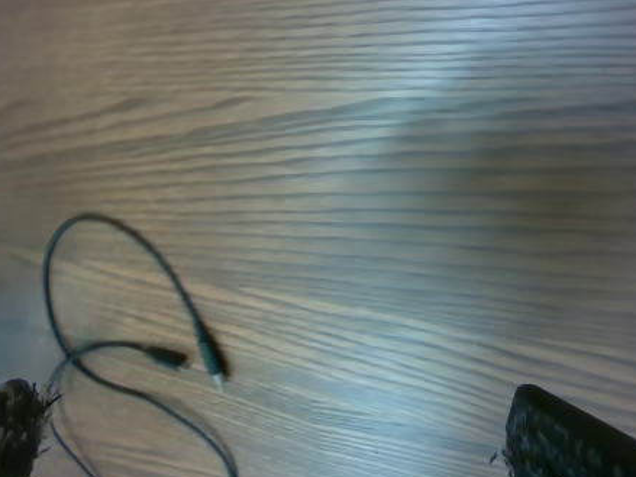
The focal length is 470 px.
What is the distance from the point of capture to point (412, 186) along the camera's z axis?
25.1 centimetres

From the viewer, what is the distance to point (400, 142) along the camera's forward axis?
247 mm

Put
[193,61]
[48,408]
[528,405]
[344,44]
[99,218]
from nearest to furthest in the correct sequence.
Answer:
[528,405] → [344,44] → [193,61] → [99,218] → [48,408]

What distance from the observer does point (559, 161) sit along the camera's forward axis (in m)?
0.23

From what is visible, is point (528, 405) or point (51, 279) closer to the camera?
point (528, 405)

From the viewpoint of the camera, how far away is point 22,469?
8.2 cm

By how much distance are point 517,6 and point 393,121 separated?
0.07 m

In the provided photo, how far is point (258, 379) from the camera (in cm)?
32.5

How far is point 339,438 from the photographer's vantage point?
1.039 feet

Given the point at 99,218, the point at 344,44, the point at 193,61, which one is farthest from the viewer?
the point at 99,218

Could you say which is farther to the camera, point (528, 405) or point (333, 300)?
point (333, 300)

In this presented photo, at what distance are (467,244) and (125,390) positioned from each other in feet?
0.96

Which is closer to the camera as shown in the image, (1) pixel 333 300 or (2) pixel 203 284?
(1) pixel 333 300

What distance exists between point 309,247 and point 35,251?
239 millimetres

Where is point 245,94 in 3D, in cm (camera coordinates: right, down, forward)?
(-4.2, -8.2, 26.6)

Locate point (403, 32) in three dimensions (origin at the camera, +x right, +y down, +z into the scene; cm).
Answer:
(4.1, -10.0, 23.0)

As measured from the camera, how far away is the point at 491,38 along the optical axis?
0.22m

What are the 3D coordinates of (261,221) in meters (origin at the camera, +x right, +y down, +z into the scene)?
(-0.035, -0.011, 0.287)

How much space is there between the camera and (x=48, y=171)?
33.4 centimetres

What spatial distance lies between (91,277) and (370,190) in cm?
23.0

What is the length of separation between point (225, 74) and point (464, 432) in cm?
25.2

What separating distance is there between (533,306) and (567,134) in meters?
0.09

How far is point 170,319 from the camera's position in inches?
13.23
